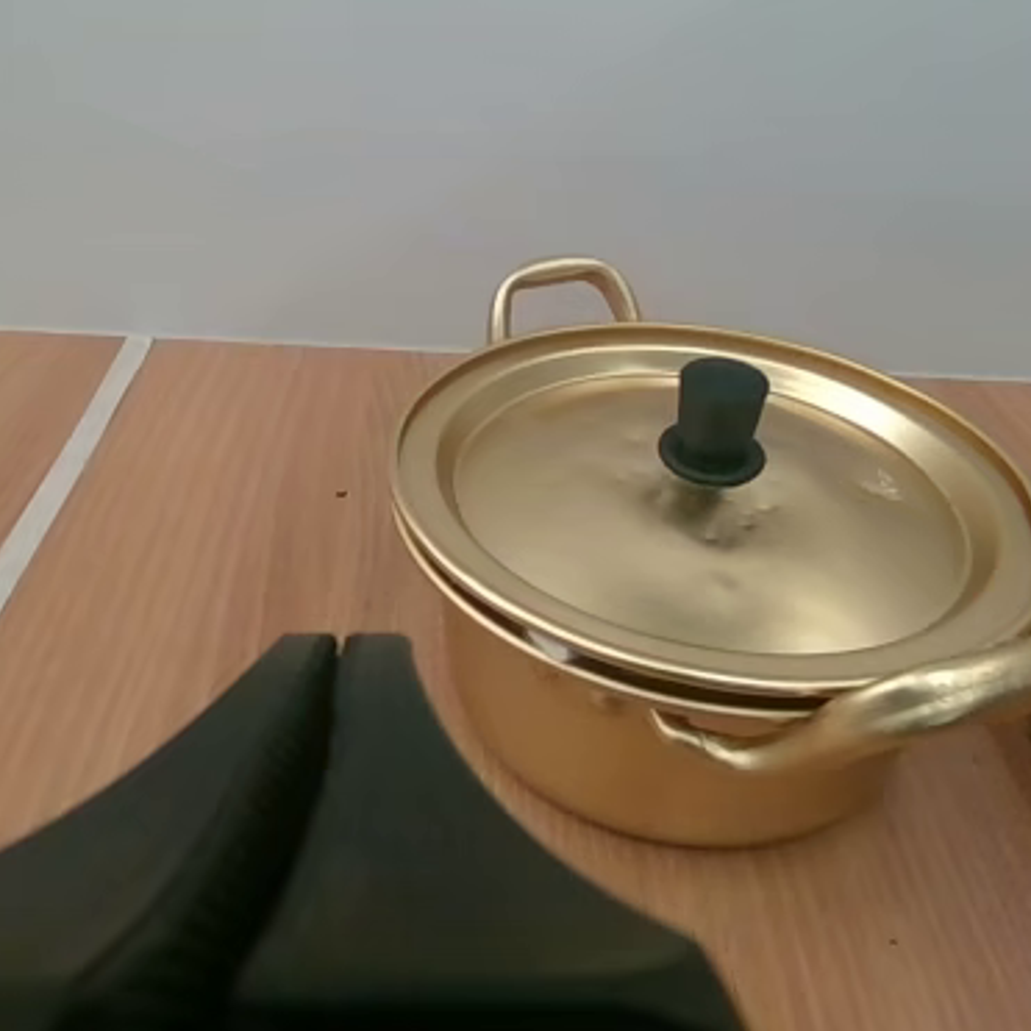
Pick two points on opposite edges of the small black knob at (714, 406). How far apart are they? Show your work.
Actual size ≈ 3.4 cm
Edge pixels: (711, 487), (716, 356)
Size in pixels = √((716 − 711)² + (487 − 356)²) = 131 px
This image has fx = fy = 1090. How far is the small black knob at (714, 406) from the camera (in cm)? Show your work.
Distance from the camera = focal length × actual size / size in pixels = 1090 × 3.4 / 131 = 28.3 cm
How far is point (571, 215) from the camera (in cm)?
46.5
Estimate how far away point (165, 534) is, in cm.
37.5
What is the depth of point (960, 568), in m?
0.26
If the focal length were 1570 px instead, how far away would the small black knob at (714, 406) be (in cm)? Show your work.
Distance from the camera = focal length × actual size / size in pixels = 1570 × 3.4 / 131 = 40.7 cm
